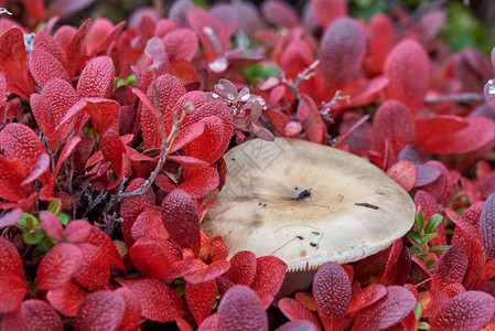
Question: how wide is the small green plant at [426, 237], more than 35 mm?
Answer: No.

Question: how wide is the red leaf at [408, 74], more than 36 mm?
Answer: No.

Question: In the real world, how long is the mushroom cap at [305, 204] (mm)? Number only.
Answer: 72

Question: Report the longest visible dimension of the red leaf at [408, 74]. Answer in mm. Number only.
Answer: 35

